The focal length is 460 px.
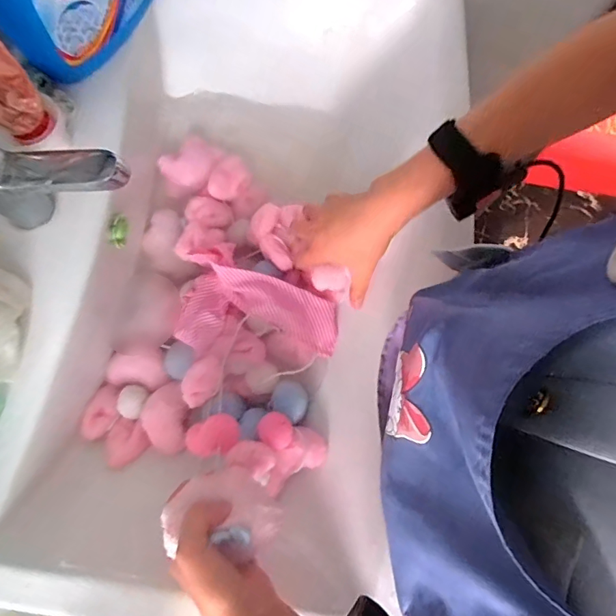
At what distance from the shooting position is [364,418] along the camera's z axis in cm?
50.3

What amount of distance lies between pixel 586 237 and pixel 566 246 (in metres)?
0.01

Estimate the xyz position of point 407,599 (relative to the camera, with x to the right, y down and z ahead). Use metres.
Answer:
(0.056, 0.164, 0.259)

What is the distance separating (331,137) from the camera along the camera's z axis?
62.3cm

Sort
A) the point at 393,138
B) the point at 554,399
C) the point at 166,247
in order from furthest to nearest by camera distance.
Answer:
1. the point at 393,138
2. the point at 166,247
3. the point at 554,399

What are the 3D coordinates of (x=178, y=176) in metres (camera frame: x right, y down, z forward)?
(-0.162, -0.165, 0.577)

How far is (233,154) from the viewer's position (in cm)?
59.9

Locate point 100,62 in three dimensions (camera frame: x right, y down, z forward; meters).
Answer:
(-0.233, -0.277, 0.519)

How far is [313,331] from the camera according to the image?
52.4 centimetres

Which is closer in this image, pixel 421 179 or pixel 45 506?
pixel 421 179

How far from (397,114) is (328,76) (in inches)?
4.06

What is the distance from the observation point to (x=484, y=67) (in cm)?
61.6

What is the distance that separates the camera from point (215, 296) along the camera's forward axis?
52.6cm

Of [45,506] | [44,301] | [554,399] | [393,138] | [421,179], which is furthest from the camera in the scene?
[393,138]

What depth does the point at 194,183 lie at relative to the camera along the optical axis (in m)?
0.58

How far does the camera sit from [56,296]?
51.5 centimetres

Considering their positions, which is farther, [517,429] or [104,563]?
[104,563]

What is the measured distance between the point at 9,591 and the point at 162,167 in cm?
46.6

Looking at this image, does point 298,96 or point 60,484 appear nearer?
point 60,484

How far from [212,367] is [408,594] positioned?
303 millimetres

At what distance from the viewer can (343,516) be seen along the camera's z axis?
0.46 meters

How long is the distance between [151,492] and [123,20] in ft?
1.68

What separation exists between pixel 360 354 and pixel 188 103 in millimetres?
391
